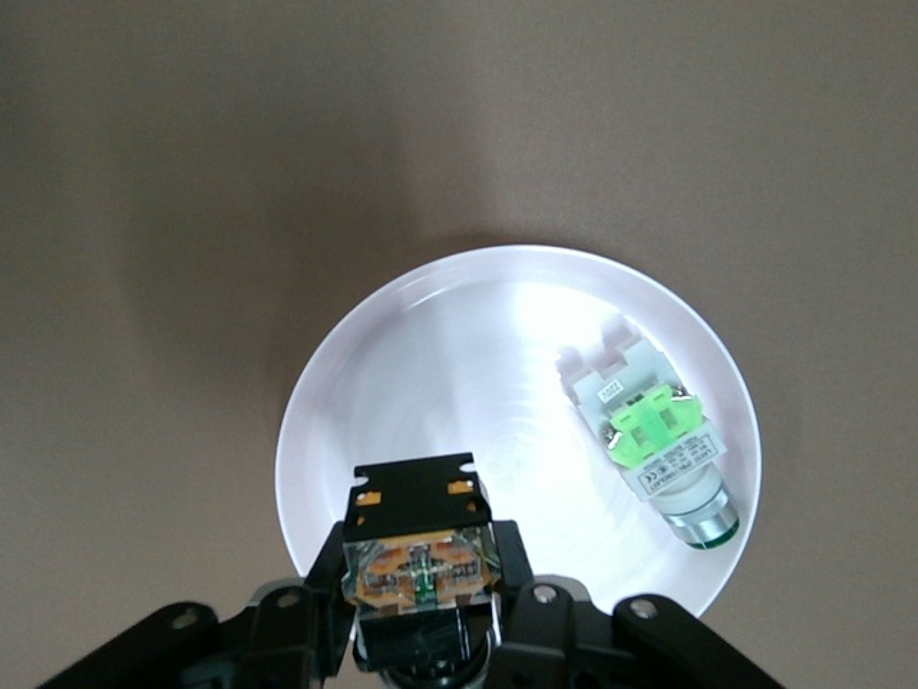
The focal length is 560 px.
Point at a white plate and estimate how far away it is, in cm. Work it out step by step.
Location: (438, 366)
Edges: (293, 394), (759, 451)
Size in the image = sqrt((759 - 293)^2 + (451 - 394)^2) = 469 px
Real size: about 17.6 cm
Depth = focal length * real size / size in the image = 560 * 17.6 / 469 = 21.0 cm
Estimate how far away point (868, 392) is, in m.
0.23
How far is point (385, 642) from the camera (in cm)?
12.7
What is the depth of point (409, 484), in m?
0.15
